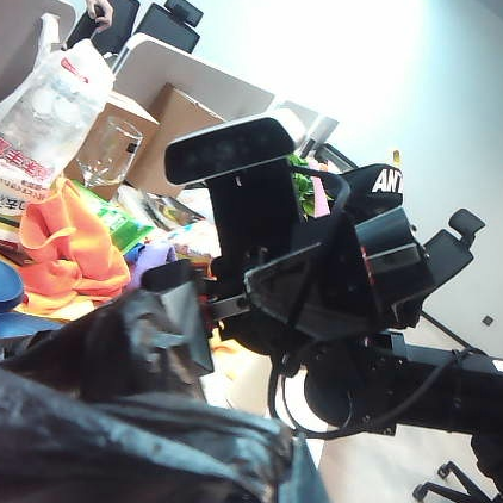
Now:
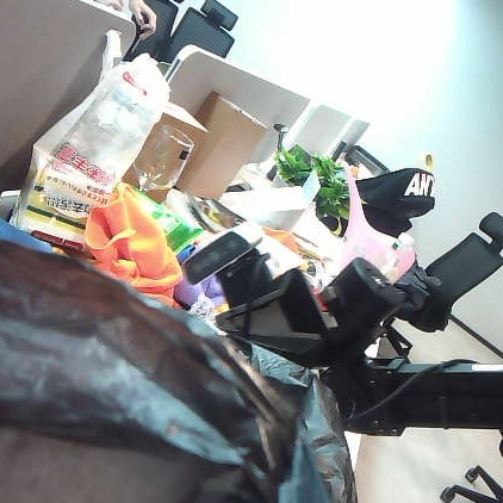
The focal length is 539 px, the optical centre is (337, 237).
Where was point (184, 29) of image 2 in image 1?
[146, 24]
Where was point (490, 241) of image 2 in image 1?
[460, 237]
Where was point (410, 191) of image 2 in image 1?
[378, 187]
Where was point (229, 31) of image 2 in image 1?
[194, 27]
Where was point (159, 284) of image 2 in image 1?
[104, 285]
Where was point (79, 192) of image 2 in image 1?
[12, 187]
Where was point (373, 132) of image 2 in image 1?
[343, 132]
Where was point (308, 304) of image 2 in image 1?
moved
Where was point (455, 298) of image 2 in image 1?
[426, 295]
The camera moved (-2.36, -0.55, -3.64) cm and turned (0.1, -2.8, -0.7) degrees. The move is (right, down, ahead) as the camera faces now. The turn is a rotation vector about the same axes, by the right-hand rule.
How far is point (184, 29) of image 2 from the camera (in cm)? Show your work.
In image 1: (146, 24)
Lens distortion: small
Without the rotation = (146, 24) rotated by (-0.1, 2.8, 0.7) degrees = (178, 26)
Disparity in x = 178 − 184 = -6 px, too small to triangulate
Depth ≈ 454.5 cm
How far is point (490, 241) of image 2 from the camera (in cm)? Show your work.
In image 1: (460, 237)
Lens distortion: small
Without the rotation = (460, 237) rotated by (-0.1, 2.8, 0.7) degrees = (488, 240)
Disparity in x = 488 − 490 = -2 px, too small to triangulate
Depth ≈ 361.4 cm
